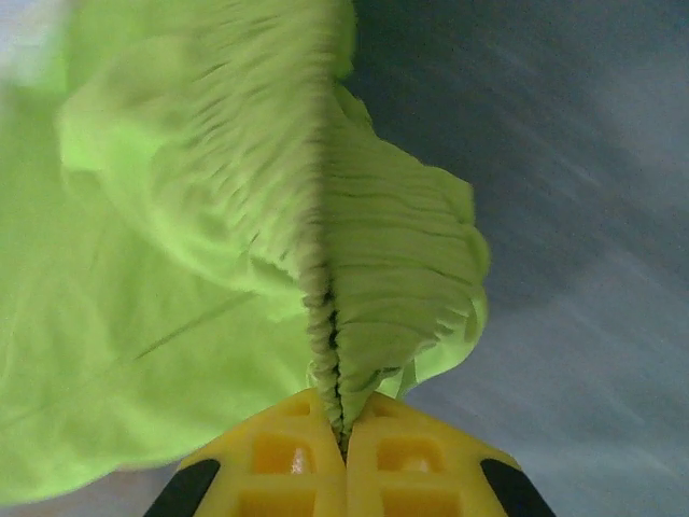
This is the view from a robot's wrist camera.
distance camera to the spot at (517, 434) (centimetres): 24.5
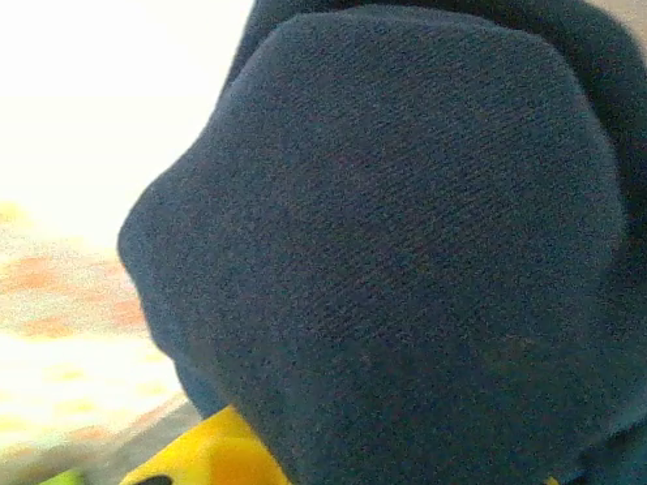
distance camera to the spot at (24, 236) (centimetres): 42.4
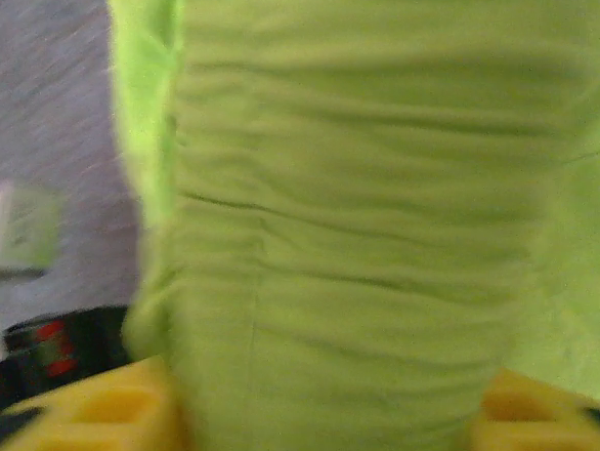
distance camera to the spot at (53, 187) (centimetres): 28.1
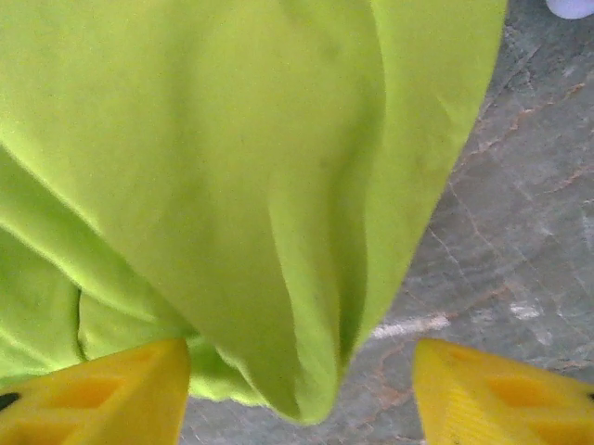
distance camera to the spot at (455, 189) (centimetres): 12.9
